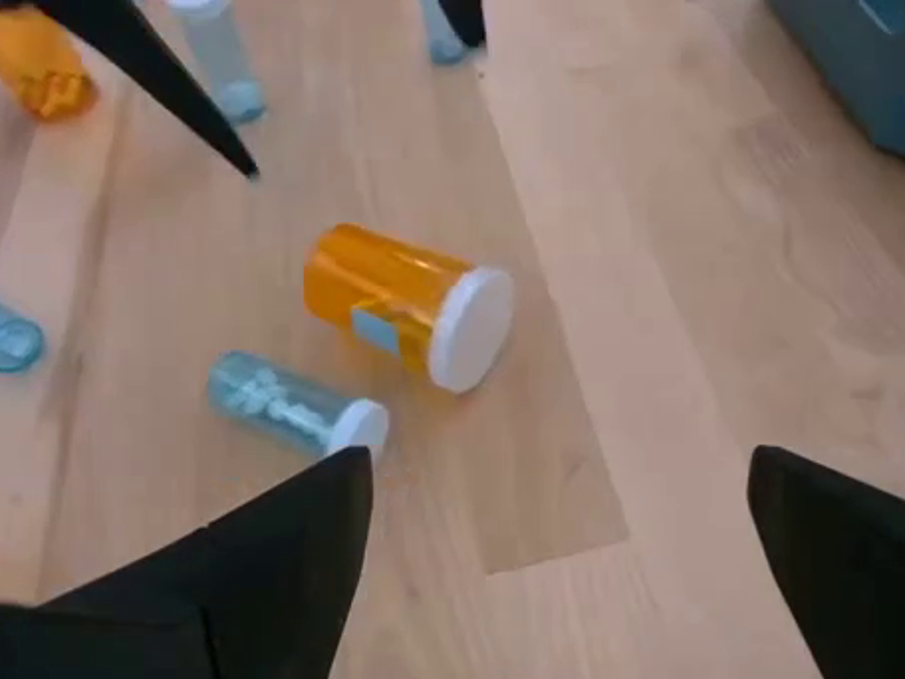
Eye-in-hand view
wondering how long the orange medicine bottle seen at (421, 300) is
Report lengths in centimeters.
7.4 centimeters
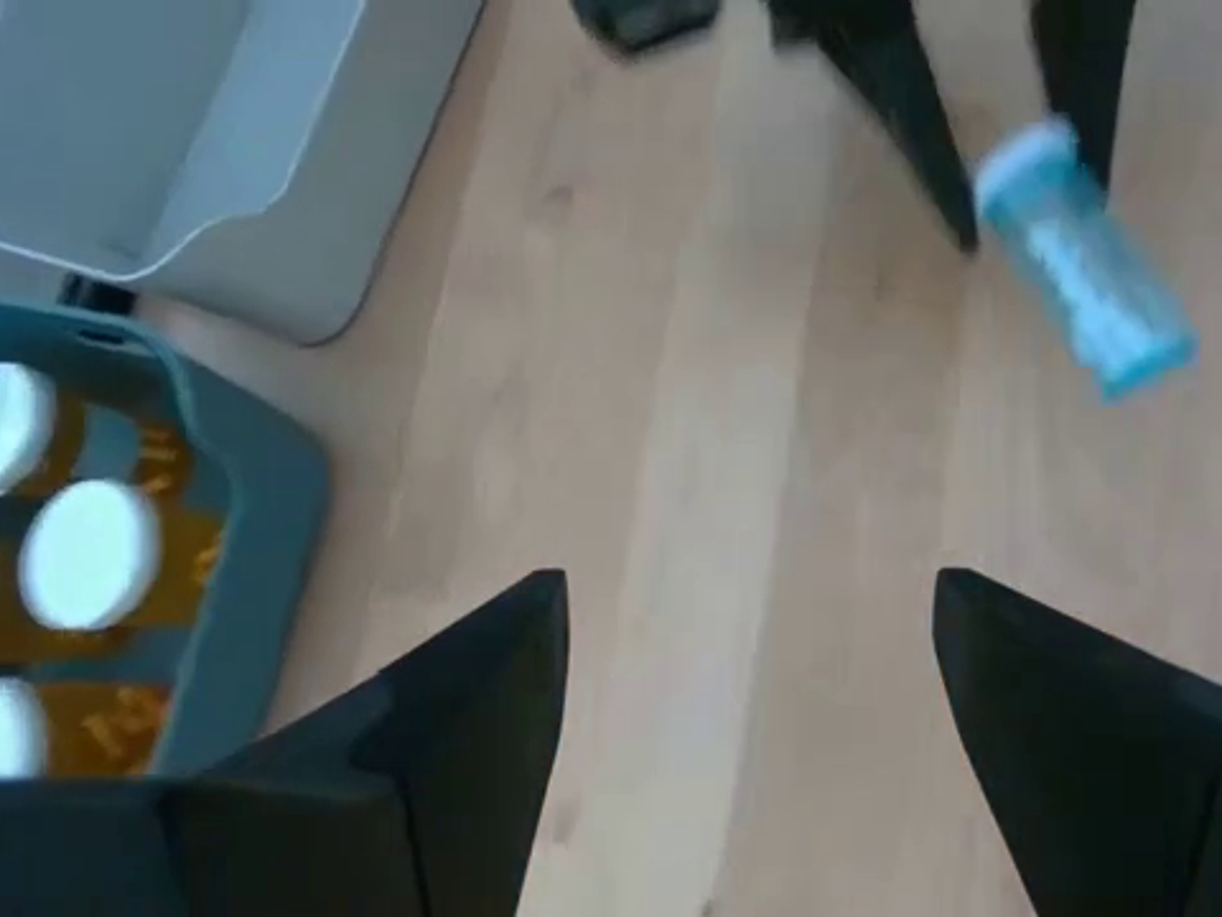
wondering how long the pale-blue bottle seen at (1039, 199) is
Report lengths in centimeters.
6.5 centimeters
